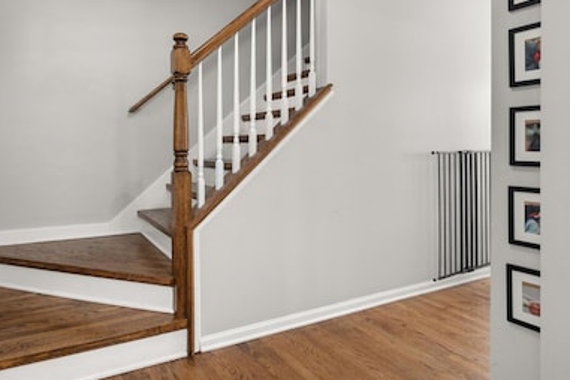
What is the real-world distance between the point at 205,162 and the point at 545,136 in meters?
2.24

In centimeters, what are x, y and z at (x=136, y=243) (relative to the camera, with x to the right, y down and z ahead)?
(-109, 38, 279)

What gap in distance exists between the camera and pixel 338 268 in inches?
106

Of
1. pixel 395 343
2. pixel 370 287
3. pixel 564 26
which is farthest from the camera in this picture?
pixel 370 287

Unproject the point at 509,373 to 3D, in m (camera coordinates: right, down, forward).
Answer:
(0.91, 0.75, 1.85)

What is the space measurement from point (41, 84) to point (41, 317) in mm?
1679

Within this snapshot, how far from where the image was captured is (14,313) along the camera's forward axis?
6.50ft

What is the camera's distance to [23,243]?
8.74 ft

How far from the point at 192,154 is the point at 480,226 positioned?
2406 mm

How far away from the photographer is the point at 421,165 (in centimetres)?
305

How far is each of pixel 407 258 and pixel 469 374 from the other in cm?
102

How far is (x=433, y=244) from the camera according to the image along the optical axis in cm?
316

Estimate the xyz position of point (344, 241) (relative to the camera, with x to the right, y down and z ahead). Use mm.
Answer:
(371, 325, 2710)

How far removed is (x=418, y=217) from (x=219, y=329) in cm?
168

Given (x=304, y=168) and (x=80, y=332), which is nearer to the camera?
(x=80, y=332)

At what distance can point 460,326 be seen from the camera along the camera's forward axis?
2.60m

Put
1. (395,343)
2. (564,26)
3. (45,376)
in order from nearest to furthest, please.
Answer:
1. (564,26)
2. (45,376)
3. (395,343)

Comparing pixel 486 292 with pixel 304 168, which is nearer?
pixel 304 168

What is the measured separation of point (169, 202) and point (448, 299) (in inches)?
86.6

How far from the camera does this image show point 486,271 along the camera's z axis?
3.59m

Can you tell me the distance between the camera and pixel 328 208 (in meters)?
2.61

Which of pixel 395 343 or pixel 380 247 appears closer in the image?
pixel 395 343

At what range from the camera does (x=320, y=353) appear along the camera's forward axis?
2191 mm
